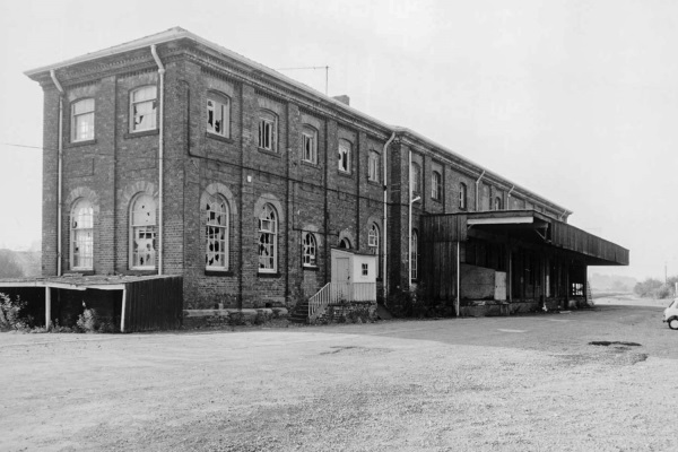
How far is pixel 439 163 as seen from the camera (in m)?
35.7

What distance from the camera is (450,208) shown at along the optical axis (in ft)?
121

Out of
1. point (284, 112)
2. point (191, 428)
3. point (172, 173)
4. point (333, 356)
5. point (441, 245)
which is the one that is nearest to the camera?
point (191, 428)

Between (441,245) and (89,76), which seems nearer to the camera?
(89,76)

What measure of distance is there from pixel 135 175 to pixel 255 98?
470 centimetres

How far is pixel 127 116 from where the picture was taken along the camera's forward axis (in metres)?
21.0

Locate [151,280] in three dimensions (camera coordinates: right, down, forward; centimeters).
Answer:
(-488, 143, 1820)

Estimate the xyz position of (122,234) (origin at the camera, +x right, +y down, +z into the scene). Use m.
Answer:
(-6.46, 0.25, 20.83)

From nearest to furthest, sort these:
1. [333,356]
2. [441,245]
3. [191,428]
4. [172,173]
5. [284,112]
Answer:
[191,428], [333,356], [172,173], [284,112], [441,245]

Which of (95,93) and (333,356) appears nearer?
(333,356)

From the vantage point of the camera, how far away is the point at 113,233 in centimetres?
2094

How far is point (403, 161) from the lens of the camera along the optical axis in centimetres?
3178

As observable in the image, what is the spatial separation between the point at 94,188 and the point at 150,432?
16.1 metres

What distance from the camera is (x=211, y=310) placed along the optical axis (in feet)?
66.0

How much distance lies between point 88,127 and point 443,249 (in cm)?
1689

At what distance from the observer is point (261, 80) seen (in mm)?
22734

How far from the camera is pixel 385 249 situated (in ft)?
101

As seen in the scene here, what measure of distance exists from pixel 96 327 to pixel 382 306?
519 inches

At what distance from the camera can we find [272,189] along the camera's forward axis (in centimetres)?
2328

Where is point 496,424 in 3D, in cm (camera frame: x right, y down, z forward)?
(164, 206, 724)

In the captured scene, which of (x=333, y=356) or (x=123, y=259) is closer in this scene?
(x=333, y=356)

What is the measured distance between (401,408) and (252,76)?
16226 mm

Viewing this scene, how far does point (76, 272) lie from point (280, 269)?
6.45 m
